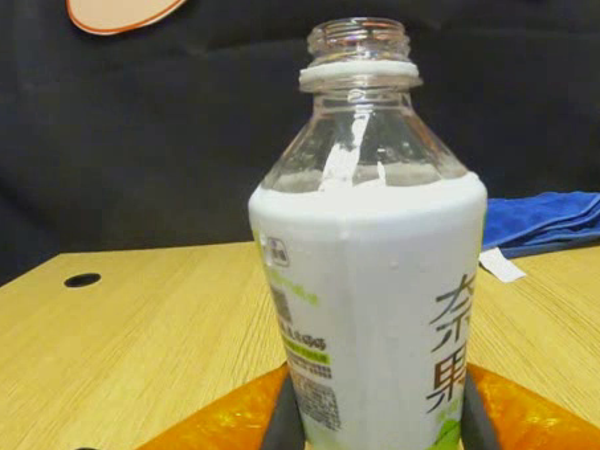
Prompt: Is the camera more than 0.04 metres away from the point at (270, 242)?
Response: Yes

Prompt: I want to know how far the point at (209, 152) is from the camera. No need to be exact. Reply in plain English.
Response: The estimated depth of the point at (209, 152) from the camera is 0.61 metres.

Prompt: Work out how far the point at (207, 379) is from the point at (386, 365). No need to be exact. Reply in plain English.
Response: From the point at (207, 379) to the point at (386, 365) it is 0.24 metres.

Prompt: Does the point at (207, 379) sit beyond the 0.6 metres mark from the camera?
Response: No

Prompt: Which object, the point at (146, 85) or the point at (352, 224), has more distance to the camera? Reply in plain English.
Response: Given the point at (146, 85) and the point at (352, 224), the farther one from the lens is the point at (146, 85).

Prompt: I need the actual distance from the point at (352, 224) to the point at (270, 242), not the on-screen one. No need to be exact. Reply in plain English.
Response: Between the point at (352, 224) and the point at (270, 242), the distance is 0.02 metres.

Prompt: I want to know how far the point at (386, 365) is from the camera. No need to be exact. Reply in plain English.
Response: From the lens, the point at (386, 365) is about 0.09 metres away.

